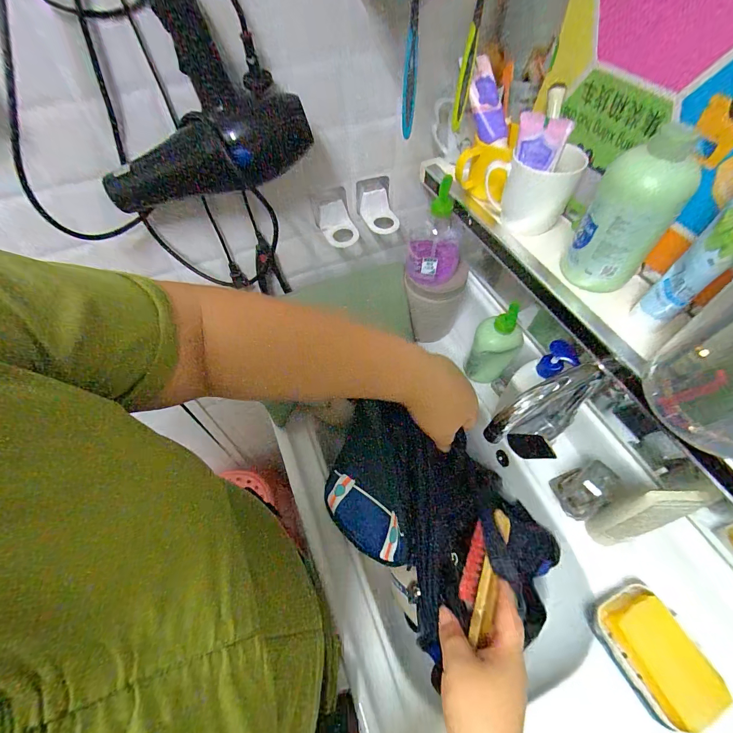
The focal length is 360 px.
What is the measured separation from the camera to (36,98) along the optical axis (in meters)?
0.357

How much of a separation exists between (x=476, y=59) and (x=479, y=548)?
54.1cm

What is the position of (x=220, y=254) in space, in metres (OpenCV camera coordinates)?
(-0.235, -0.181, 0.576)

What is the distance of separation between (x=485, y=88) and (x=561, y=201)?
6.34 inches

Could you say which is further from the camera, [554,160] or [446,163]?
[446,163]

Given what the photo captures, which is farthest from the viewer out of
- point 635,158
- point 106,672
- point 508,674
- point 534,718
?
point 534,718

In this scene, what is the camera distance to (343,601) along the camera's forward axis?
473mm

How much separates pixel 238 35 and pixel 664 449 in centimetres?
73.6

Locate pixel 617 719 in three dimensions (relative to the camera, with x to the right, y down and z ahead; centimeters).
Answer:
(28.9, 40.7, 41.1)

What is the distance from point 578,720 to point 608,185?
23.09 inches

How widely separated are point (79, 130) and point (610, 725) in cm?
88.8

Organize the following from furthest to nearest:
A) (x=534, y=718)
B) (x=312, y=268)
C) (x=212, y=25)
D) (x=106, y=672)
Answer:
(x=312, y=268) > (x=534, y=718) > (x=212, y=25) > (x=106, y=672)

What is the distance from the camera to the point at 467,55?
40.3 centimetres

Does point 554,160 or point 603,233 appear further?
point 554,160

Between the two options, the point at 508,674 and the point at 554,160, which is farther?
the point at 554,160

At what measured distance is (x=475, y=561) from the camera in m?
0.356

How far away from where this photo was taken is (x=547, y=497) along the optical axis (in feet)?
1.843

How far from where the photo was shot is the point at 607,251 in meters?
0.344

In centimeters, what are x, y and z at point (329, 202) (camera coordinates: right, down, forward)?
(-5.9, -25.9, 56.4)

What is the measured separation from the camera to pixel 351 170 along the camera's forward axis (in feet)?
1.790

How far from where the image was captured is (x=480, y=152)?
44.6 cm

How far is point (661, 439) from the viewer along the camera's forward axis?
509 mm

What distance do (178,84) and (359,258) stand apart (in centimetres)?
36.0
